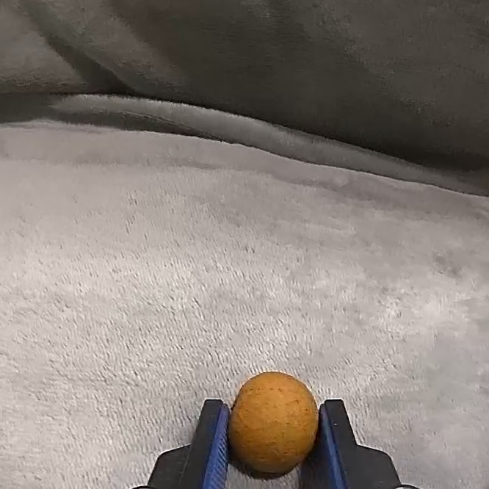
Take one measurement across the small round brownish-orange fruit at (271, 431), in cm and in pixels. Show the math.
Actual span: about 2.7 cm
Opposite edges: (263, 472), (283, 373)
Span in the image = sqrt((283 - 263)^2 + (472 - 373)^2) = 101 px
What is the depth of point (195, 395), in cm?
12.7
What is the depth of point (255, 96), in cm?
20.2
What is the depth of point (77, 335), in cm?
12.9
